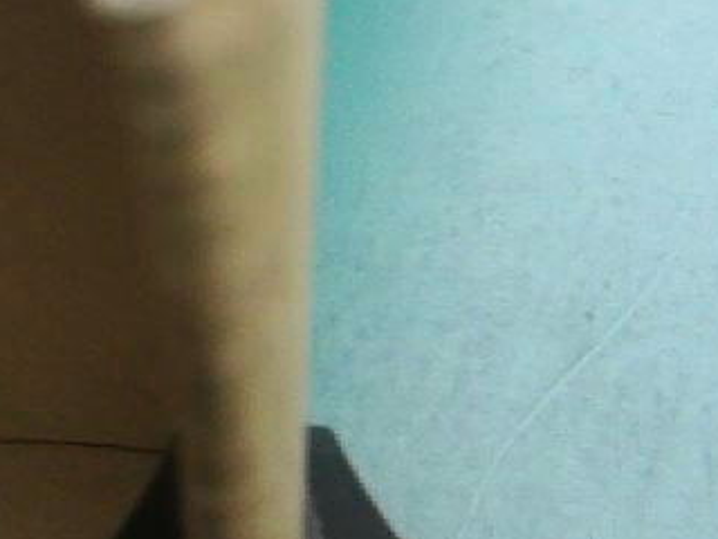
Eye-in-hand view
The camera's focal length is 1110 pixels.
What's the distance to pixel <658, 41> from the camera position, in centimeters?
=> 30.9 centimeters.
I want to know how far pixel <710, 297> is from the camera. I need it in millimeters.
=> 269 millimeters.
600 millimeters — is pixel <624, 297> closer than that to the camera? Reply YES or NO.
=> YES.
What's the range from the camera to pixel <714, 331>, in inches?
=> 10.4 inches.
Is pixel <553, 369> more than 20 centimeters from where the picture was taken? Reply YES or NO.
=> YES.
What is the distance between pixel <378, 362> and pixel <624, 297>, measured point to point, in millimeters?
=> 60 millimeters.
